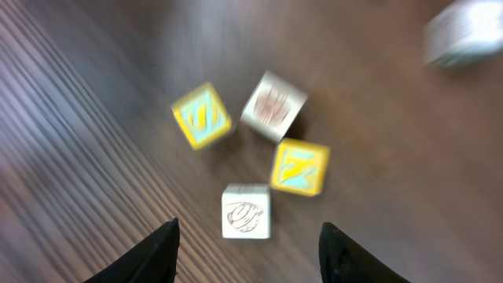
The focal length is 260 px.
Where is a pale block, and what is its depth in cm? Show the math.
Location: (245, 196)
Edges: (222, 211), (269, 211)
Apparent size = 269 - 222 = 47 px
Physical size ~ 3.0 cm
Distance from the camera = focal length * physical size / apparent size = 260 * 3.0 / 47 = 16.6 cm
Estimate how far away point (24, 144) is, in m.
0.202
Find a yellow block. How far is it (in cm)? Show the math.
Location: (301, 159)
Edges: (293, 193), (305, 142)
Apparent size = sqrt((305 - 293)**2 + (193 - 142)**2) = 52 px
Physical size ~ 3.3 cm
Distance from the camera = focal length * physical size / apparent size = 260 * 3.3 / 52 = 16.5 cm
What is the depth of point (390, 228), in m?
0.187
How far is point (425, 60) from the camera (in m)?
0.183
